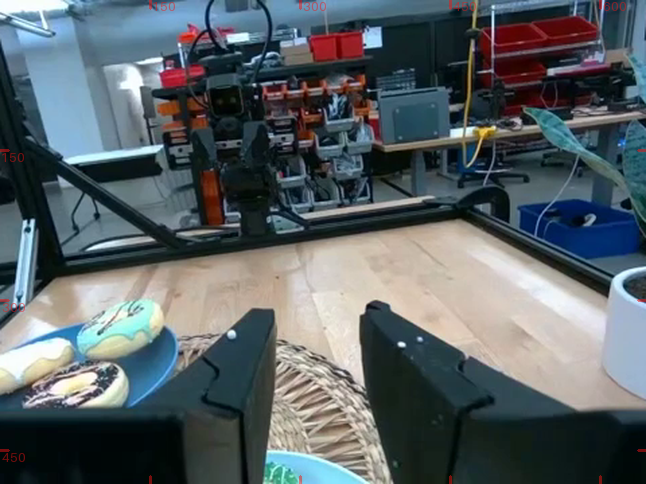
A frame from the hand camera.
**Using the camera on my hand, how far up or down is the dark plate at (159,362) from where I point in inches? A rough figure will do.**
down by 7

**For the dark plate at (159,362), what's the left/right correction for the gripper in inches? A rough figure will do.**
left by 5

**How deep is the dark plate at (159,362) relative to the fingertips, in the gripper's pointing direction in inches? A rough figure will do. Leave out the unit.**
9

